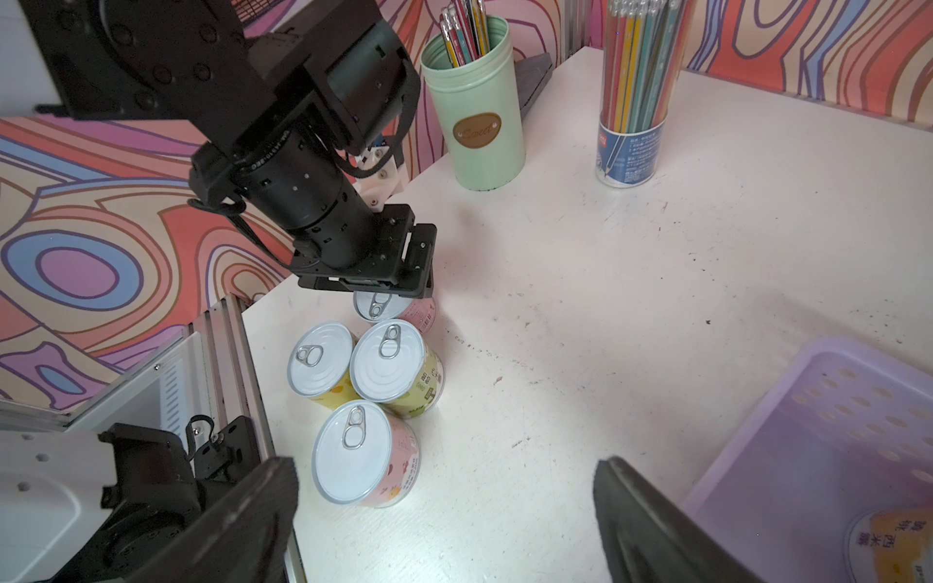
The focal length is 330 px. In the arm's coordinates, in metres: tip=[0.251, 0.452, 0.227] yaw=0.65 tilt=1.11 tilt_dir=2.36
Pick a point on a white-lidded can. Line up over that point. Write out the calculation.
White-lidded can: at (396, 369)
Where the gripper would land: (523, 519)
Error right in the picture ≈ -0.096 m
Error up in the picture ≈ 0.104 m
Picture right, in the arm's axes = (cos(yaw), sin(yaw)) = (cos(0.65), sin(0.65)) = (0.796, 0.605)
Picture up, in the arm's axes = (-sin(yaw), cos(yaw)) = (-0.605, 0.796)
Move = error right × picture right + error up × picture up = -0.096 × (0.796, 0.605) + 0.104 × (-0.605, 0.796) = (-0.139, 0.025) m
Target = tip + move = (0.251, 0.452) + (-0.139, 0.025) = (0.112, 0.477) m
Distance to move = √((-0.139)² + 0.025²) = 0.141 m
Already lined up (within 0.02 m)? 0.141 ≥ 0.02, so no
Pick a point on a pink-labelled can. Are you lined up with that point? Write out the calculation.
Pink-labelled can: at (367, 454)
Where the gripper would land: (523, 519)
Error right in the picture ≈ -0.114 m
Error up in the picture ≈ 0.039 m
Picture right, in the arm's axes = (cos(yaw), sin(yaw)) = (cos(0.65), sin(0.65)) = (0.796, 0.605)
Picture up, in the arm's axes = (-sin(yaw), cos(yaw)) = (-0.605, 0.796)
Move = error right × picture right + error up × picture up = -0.114 × (0.796, 0.605) + 0.039 × (-0.605, 0.796) = (-0.114, -0.038) m
Target = tip + move = (0.251, 0.452) + (-0.114, -0.038) = (0.137, 0.414) m
Distance to move = √((-0.114)² + (-0.038)²) = 0.120 m
Lined up (within 0.02 m)? 0.120 ≥ 0.02, so no
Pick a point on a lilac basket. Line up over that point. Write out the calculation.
Lilac basket: at (827, 456)
Where the gripper would land: (523, 519)
Error right in the picture ≈ 0.215 m
Error up in the picture ≈ 0.033 m
Picture right, in the arm's axes = (cos(yaw), sin(yaw)) = (cos(0.65), sin(0.65)) = (0.796, 0.605)
Picture up, in the arm's axes = (-sin(yaw), cos(yaw)) = (-0.605, 0.796)
Move = error right × picture right + error up × picture up = 0.215 × (0.796, 0.605) + 0.033 × (-0.605, 0.796) = (0.151, 0.156) m
Target = tip + move = (0.251, 0.452) + (0.151, 0.156) = (0.402, 0.608) m
Distance to move = √(0.151² + 0.156²) = 0.217 m
Already lined up (within 0.02 m)? 0.217 ≥ 0.02, so no
